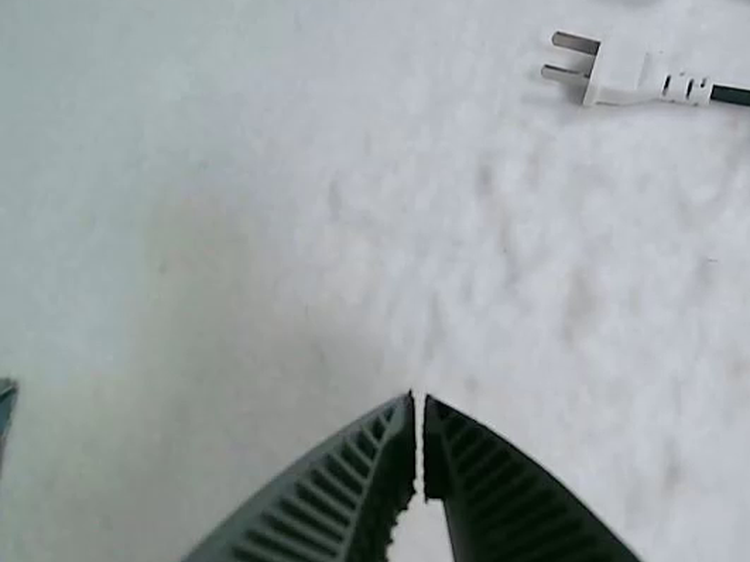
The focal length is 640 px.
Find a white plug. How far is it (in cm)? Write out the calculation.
Pixel: (626, 75)
Edge pixels: (546, 66), (709, 80)
Apparent size = √((709 − 546)² + (80 − 66)²) = 164 px
Real size ≈ 5.1 cm
Depth = focal length × real size ÷ apparent size = 640 × 5.1 ÷ 164 = 19.9 cm
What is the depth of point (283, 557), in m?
0.084
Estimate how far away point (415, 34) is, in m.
0.227
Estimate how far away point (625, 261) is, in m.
0.189
